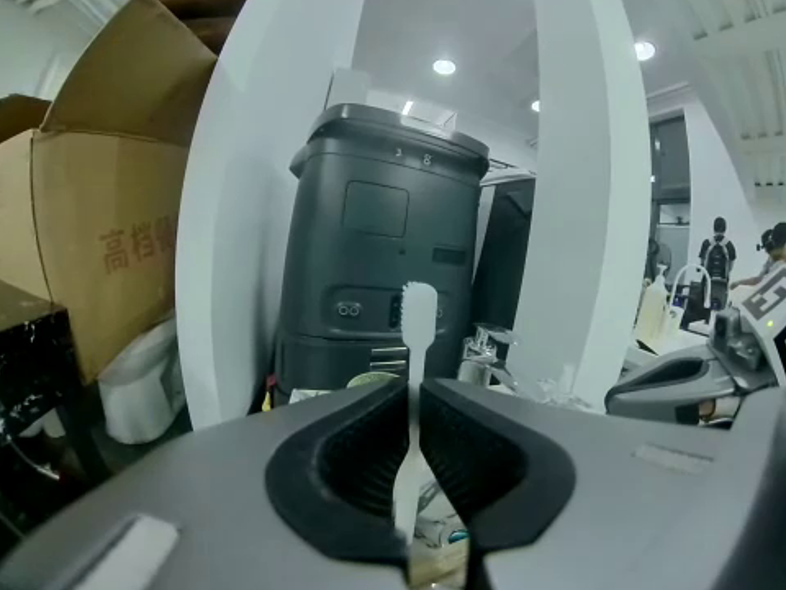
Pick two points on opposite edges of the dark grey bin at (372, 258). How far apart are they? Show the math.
Actual span ≈ 49.8 cm
Opposite edges: (287, 248), (472, 265)
Span in pixels = √((472 - 287)² + (265 - 248)²) = 186 px
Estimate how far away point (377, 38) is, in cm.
363.2
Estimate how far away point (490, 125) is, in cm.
507.9
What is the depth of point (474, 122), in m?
5.02
